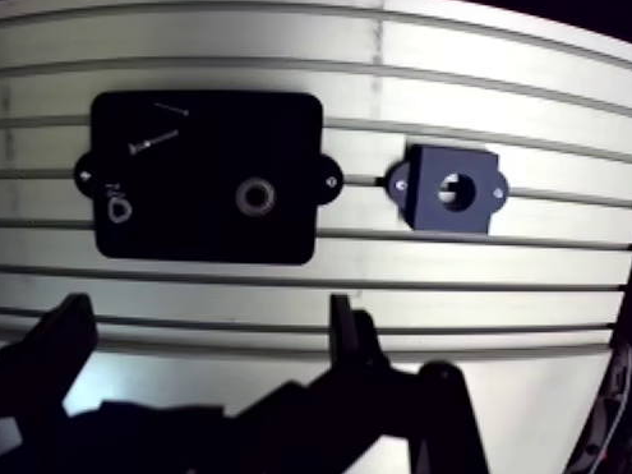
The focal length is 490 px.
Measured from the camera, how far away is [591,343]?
0.52 metres

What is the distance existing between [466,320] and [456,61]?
0.845 ft

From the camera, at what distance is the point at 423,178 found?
0.41m

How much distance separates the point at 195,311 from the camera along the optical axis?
46.2cm

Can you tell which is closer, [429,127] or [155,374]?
[429,127]

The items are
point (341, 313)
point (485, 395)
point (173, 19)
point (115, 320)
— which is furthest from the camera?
point (485, 395)

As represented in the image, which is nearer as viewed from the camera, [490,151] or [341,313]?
[341,313]

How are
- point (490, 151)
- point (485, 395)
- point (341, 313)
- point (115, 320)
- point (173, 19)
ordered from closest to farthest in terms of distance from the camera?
point (341, 313)
point (173, 19)
point (490, 151)
point (115, 320)
point (485, 395)

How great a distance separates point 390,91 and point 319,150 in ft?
0.27

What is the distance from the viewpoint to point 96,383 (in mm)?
467

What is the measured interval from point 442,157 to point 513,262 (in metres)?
0.15

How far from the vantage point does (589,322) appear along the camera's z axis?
0.51 meters

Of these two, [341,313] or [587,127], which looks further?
[587,127]

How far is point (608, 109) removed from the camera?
0.43 m

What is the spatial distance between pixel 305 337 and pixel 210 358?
9.7cm

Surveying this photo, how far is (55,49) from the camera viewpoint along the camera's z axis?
14.76 inches

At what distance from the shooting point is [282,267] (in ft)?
1.49

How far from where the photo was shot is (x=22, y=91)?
1.256 ft

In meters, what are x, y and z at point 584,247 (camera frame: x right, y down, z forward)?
(0.294, 0.010, 0.478)

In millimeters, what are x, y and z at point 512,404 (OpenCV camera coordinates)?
(233, 195, 518)

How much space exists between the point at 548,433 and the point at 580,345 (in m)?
0.12

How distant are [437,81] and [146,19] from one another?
10.30 inches

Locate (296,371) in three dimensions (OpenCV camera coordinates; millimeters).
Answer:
(-19, 134, 478)
